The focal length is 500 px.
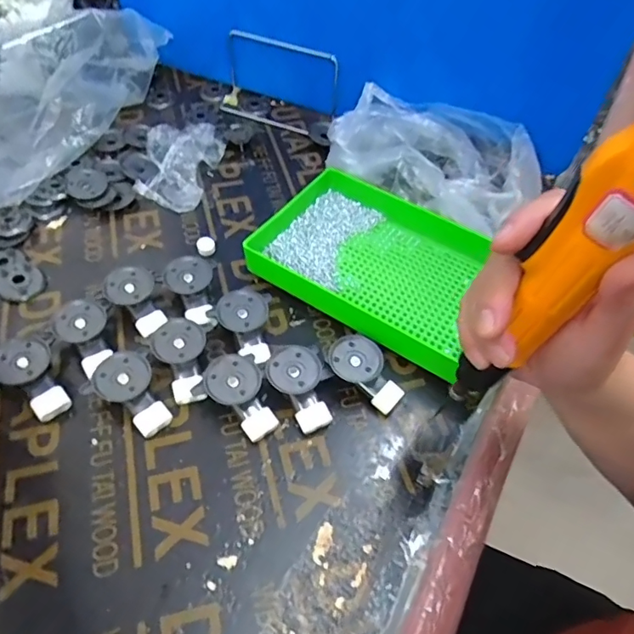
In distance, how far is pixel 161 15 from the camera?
0.673 m

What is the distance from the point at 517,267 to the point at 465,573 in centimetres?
20.7

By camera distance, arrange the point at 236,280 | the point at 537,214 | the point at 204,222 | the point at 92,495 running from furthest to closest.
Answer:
the point at 204,222, the point at 236,280, the point at 92,495, the point at 537,214

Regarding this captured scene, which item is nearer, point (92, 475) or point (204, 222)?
point (92, 475)

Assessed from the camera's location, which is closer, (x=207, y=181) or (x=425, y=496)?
(x=425, y=496)

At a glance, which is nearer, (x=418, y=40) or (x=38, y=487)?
(x=38, y=487)

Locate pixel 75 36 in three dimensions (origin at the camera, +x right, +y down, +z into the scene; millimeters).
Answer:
(-261, -303, 557)

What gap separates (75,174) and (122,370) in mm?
274

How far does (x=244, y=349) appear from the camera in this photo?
1.379 ft

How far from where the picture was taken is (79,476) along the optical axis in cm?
35.9

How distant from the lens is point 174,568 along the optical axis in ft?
1.059

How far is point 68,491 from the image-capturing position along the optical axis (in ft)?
1.157

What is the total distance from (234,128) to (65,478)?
17.46 inches

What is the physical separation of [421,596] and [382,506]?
0.208 feet

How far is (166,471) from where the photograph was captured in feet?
1.195

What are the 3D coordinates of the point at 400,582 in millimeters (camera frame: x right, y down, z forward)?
(56, 177, 324)

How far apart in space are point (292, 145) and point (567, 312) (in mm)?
461

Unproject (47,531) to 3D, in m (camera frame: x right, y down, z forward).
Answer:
(-0.186, 0.148, 0.334)

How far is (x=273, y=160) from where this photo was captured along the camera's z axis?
1.981 feet

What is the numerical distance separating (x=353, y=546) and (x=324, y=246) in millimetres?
276

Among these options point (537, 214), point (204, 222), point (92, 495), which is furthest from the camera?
point (204, 222)

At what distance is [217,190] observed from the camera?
0.568m

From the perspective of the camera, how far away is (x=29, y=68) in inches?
22.05
